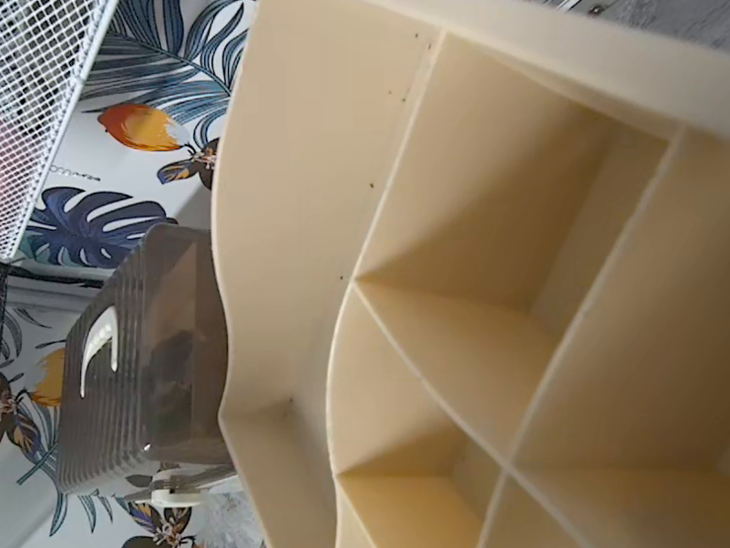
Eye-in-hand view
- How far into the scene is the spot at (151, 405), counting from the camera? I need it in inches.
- I'd say 18.9 in.
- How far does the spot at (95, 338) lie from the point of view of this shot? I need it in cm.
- 62.6 cm or so.
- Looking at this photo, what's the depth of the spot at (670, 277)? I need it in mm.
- The depth is 91 mm.
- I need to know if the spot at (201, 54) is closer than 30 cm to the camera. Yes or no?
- no
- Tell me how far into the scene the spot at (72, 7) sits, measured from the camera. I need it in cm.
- The spot at (72, 7) sits about 29.6 cm away.
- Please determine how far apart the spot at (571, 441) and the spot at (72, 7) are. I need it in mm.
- About 287 mm apart.
